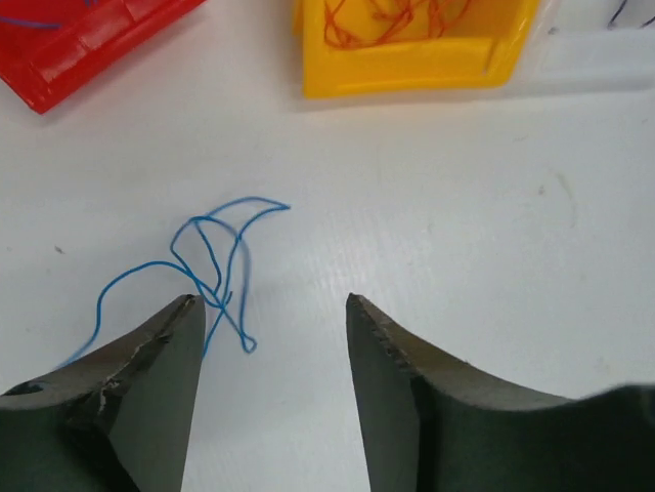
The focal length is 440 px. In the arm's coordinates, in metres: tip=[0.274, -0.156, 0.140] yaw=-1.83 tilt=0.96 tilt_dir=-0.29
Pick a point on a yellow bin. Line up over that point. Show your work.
Yellow bin: pixel (449, 48)
Where the gripper would land: (264, 300)
Error right in the image ~ 0.100 m
Error up in the image ~ 0.137 m
Image right, in the arm's axes = (cos(yaw), sin(yaw)) = (cos(-1.83), sin(-1.83)) = (-0.256, -0.967)
Image up, in the arm's axes = (-sin(yaw), cos(yaw)) = (0.967, -0.256)
Move = error right * image right + error up * image up = 0.100 * (-0.256, -0.967) + 0.137 * (0.967, -0.256) = (0.107, -0.132) m
Target = tip + move = (0.274, -0.156) + (0.107, -0.132) = (0.381, -0.288) m
Length of the move = sqrt(0.107**2 + (-0.132)**2) = 0.170 m
Lined up before moving (within 0.02 m)? 0.170 >= 0.02, so no
